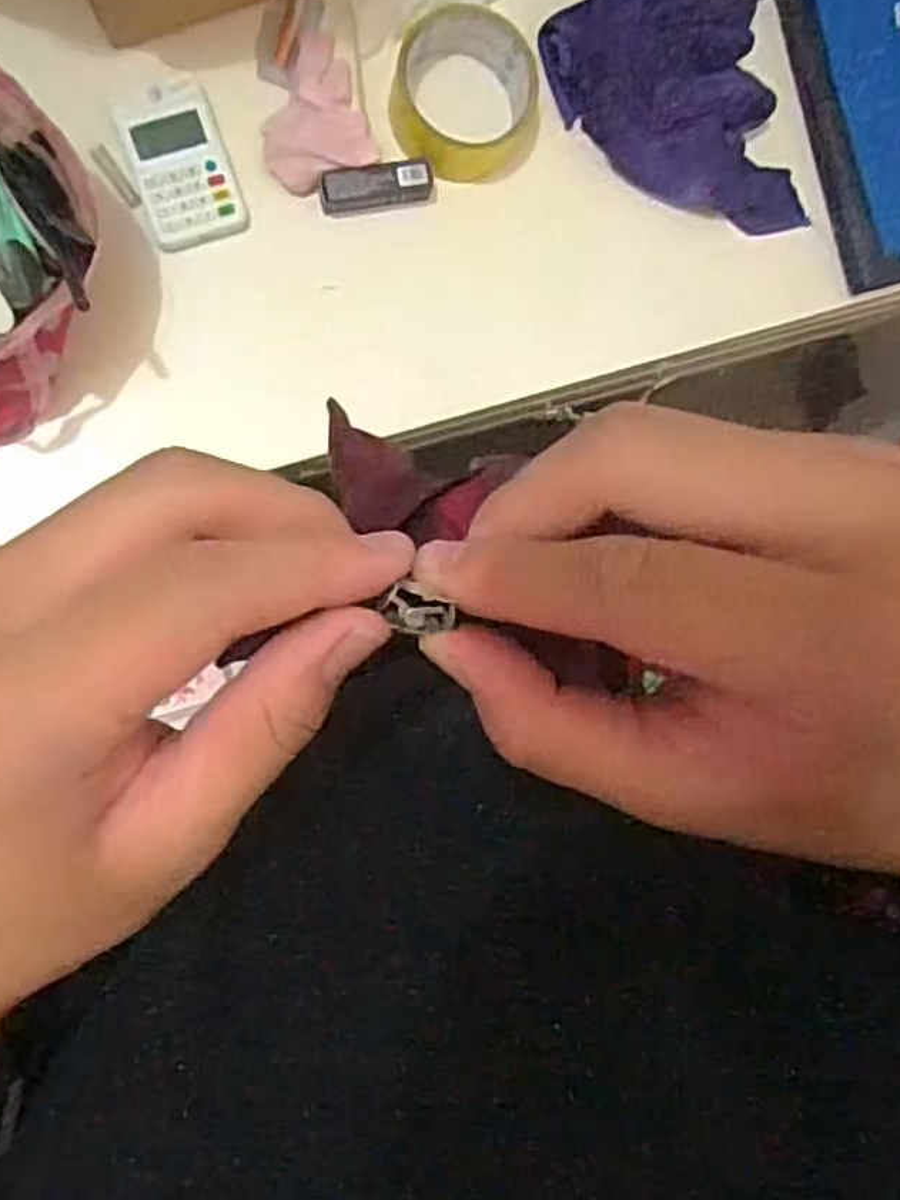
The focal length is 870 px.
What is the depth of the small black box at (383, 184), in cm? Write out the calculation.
Edges: (319, 196), (434, 179)
True span: about 7.0 cm
Span in the image = sqrt((434 - 319)^2 + (196 - 179)^2) = 116 px
Distance = focal length * true span / span in the image = 870 * 7.0 / 116 = 52.5 cm
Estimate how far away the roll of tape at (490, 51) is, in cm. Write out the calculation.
Edges: (463, 4), (463, 183)
True span: about 10.8 cm
Span in the image = 183 - 4 = 179 px
Distance = focal length * true span / span in the image = 870 * 10.8 / 179 = 52.5 cm
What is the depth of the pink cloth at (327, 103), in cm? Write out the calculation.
Edges: (308, 31), (354, 167)
True span: about 8.5 cm
Span in the image = sqrt((354 - 308)^2 + (167 - 31)^2) = 144 px
Distance = focal length * true span / span in the image = 870 * 8.5 / 144 = 51.4 cm
